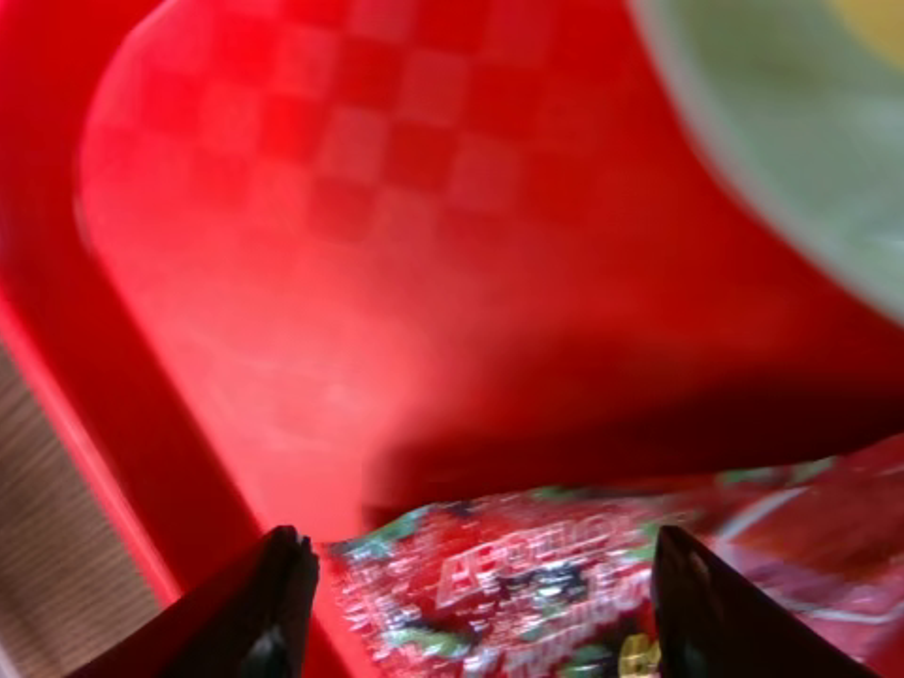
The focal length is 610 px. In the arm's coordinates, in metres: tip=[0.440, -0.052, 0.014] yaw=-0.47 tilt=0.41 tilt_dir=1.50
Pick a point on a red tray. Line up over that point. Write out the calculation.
Red tray: at (379, 279)
Going straight down, the gripper lands at: (494, 518)
Error right in the picture ≈ -0.023 m
Error up in the picture ≈ 0.043 m
Picture right, in the arm's axes = (cos(yaw), sin(yaw)) = (cos(-0.47), sin(-0.47)) = (0.892, -0.453)
Picture up, in the arm's axes = (-sin(yaw), cos(yaw)) = (0.453, 0.892)
Move = error right * picture right + error up * picture up = -0.023 * (0.892, -0.453) + 0.043 * (0.453, 0.892) = (-0.001, 0.049) m
New position = tip + move = (0.440, -0.052) + (-0.001, 0.049) = (0.439, -0.003) m
Distance to move = sqrt((-0.001)^2 + 0.049^2) = 0.049 m
Lined up before the move (within 0.02 m)? 0.049 >= 0.02, so no
